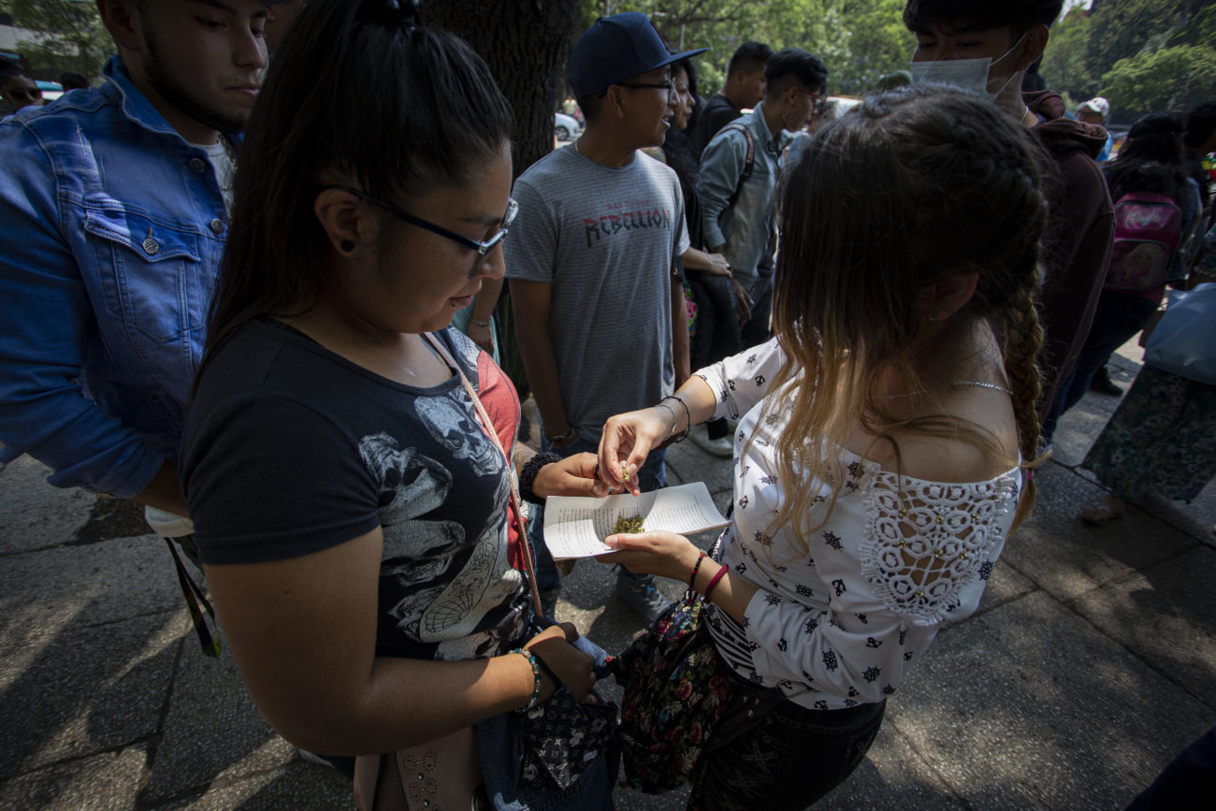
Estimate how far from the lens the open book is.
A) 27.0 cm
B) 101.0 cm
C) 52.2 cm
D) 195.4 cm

B

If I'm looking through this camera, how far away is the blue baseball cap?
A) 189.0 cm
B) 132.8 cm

B

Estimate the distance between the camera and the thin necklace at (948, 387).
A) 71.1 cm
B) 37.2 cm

A

